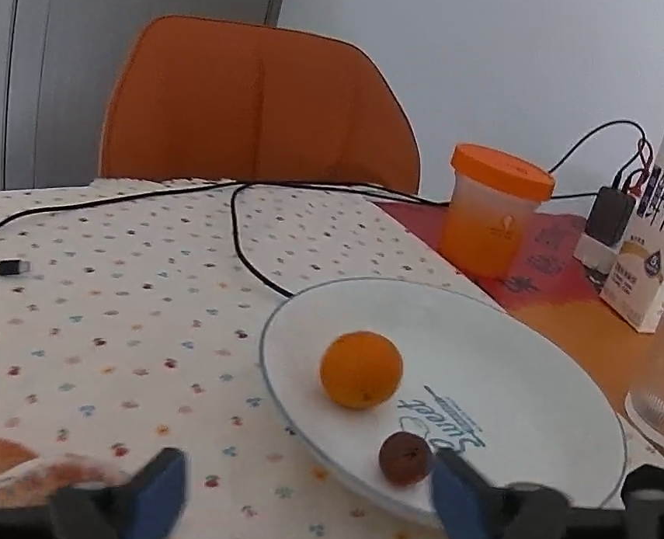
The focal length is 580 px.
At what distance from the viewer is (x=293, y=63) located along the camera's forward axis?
0.832 metres

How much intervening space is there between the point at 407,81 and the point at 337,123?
0.518 meters

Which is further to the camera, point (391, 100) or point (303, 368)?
point (391, 100)

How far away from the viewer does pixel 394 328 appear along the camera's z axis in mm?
371

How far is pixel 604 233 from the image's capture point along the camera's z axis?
0.667 meters

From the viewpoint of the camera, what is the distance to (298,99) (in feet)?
2.754

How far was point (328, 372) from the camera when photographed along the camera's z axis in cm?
29.8

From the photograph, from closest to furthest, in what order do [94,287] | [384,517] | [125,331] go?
1. [384,517]
2. [125,331]
3. [94,287]

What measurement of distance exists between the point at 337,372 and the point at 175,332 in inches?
4.32

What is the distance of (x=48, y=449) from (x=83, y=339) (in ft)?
0.299

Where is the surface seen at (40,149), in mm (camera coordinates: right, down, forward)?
(-867, -377, 1557)

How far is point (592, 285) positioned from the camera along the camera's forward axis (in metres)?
0.618

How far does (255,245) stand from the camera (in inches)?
18.71

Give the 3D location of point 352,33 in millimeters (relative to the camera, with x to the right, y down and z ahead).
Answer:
(59, -628, 1450)

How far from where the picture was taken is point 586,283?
619 mm

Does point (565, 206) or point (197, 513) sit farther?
point (565, 206)

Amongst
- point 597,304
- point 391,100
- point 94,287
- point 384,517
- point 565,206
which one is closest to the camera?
point 384,517

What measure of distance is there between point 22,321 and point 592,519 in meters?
0.327

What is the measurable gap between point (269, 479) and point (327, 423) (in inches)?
1.64

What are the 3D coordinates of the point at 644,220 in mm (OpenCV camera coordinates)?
(317, -56, 527)

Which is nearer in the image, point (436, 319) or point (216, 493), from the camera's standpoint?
point (216, 493)

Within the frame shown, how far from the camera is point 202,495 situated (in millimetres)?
238

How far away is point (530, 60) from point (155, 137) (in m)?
0.715
